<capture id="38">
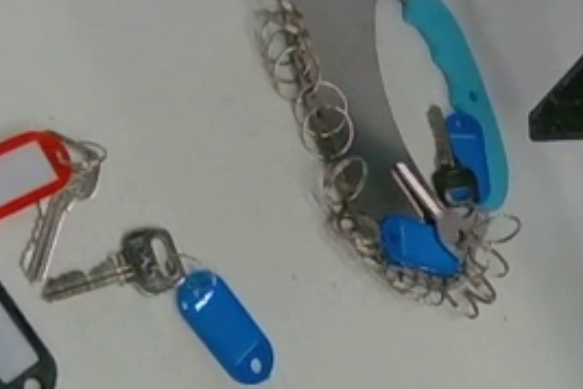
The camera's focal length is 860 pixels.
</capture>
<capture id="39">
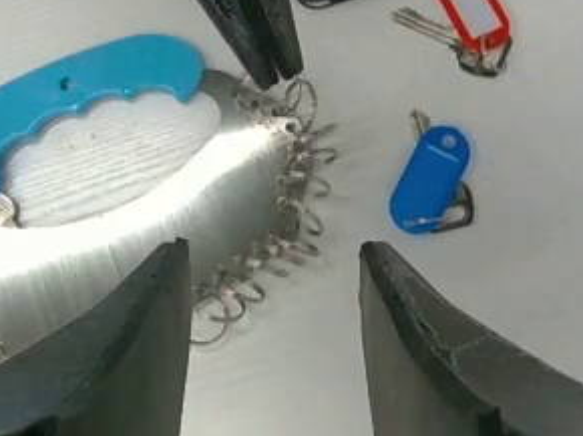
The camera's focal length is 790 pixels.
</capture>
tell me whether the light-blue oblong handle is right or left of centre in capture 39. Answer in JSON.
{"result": "left"}
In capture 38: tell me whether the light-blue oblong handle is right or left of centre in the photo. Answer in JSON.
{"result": "right"}
